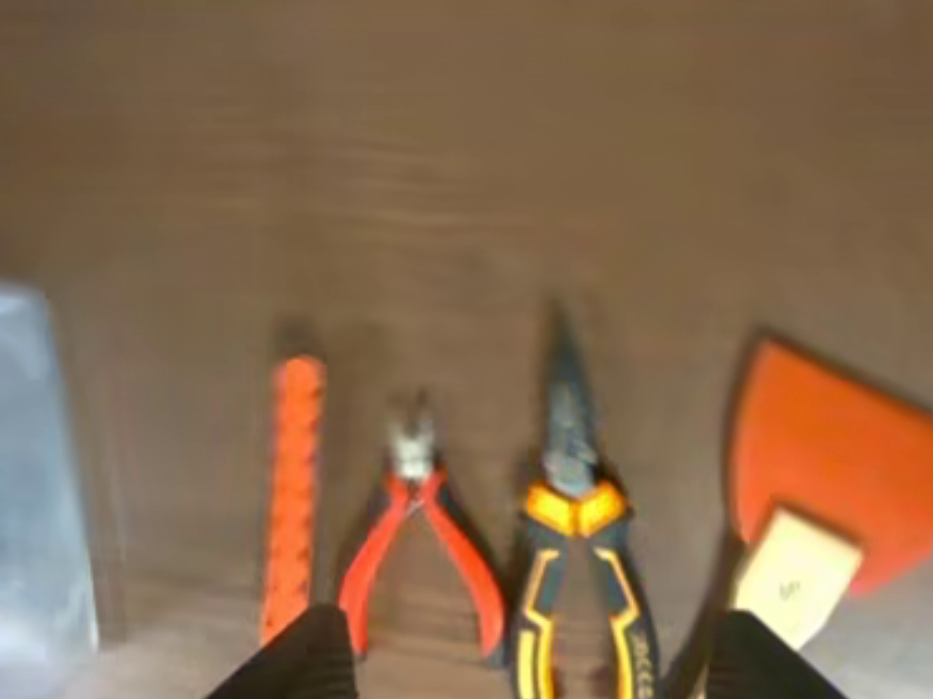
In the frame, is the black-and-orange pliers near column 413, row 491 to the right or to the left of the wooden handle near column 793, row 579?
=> left
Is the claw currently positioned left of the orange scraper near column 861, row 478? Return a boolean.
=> true
